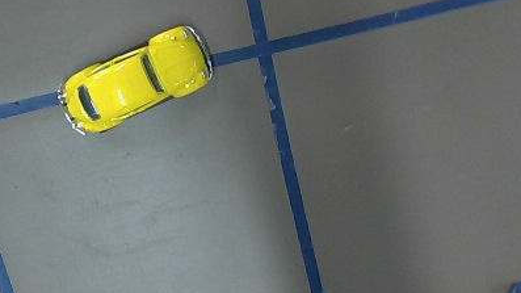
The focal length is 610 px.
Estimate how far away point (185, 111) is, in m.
0.43
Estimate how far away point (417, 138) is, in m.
0.45
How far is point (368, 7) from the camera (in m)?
0.42
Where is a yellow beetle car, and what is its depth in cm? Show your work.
Location: (169, 67)
Edge pixels: (66, 114), (207, 48)
Size in pixels = √((207 - 66)² + (114 - 48)²) = 156 px
Actual size ≈ 10.8 cm
Depth = focal length × actual size / size in pixels = 610 × 10.8 / 156 = 42.2 cm
